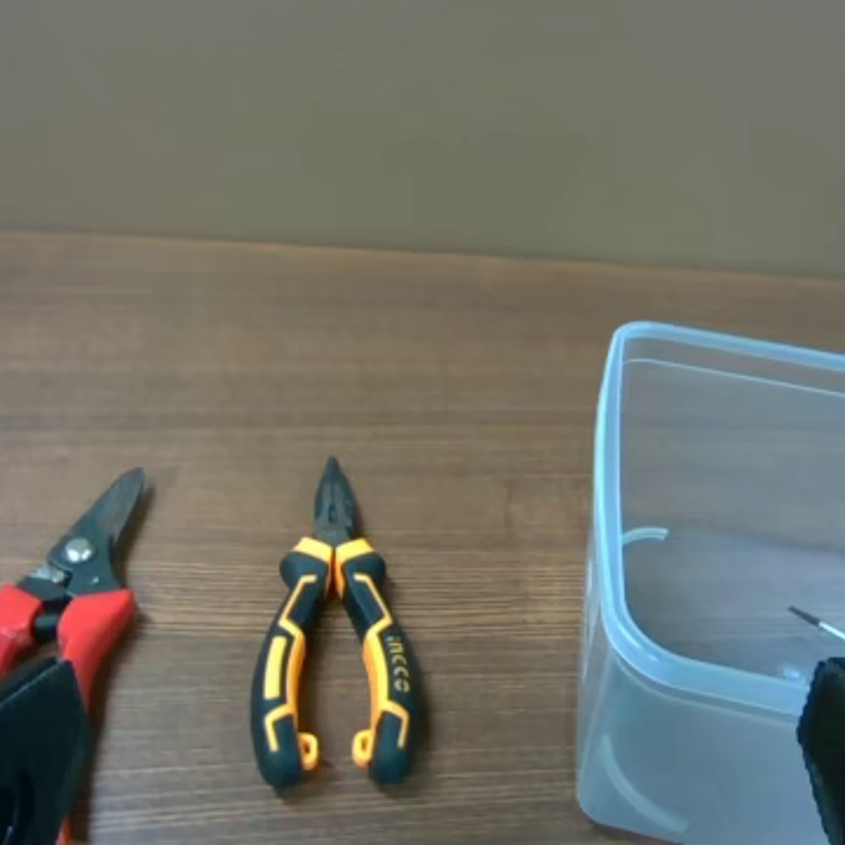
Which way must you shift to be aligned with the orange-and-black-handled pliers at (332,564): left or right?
left
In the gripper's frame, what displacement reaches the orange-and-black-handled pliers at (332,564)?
1.9 inches to the left / 4.6 inches down / 7.2 inches forward
